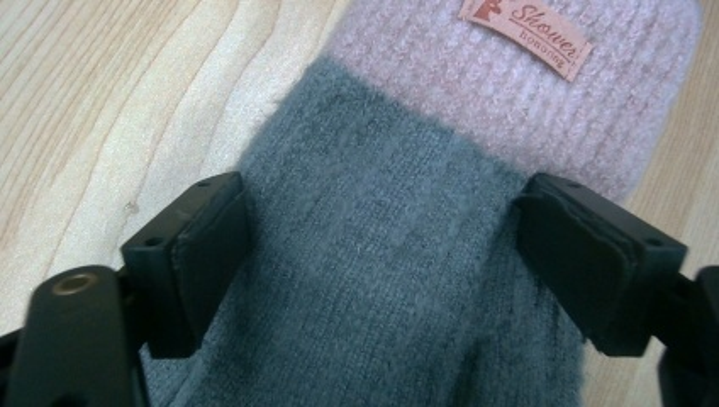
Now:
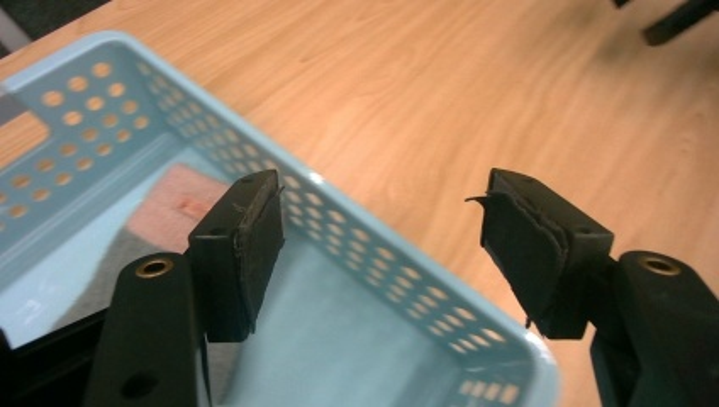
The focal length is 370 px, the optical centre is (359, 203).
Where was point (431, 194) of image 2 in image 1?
out of view
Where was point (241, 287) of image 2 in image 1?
on the gripper
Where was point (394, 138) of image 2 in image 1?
out of view
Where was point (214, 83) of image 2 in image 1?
out of view
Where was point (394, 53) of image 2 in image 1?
out of view
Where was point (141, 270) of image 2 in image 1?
on the gripper
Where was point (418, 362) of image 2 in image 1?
out of view
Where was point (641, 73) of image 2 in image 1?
out of view
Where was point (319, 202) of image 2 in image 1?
out of view
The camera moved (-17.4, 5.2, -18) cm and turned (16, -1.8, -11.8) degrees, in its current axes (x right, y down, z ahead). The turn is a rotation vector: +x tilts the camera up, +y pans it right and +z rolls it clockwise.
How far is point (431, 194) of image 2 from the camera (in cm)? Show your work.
In image 1: out of view, so can't triangulate
Depth ≈ 27.3 cm
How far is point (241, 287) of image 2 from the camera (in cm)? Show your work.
In image 1: it moves with the camera, so can't triangulate
Depth ≈ 7.4 cm
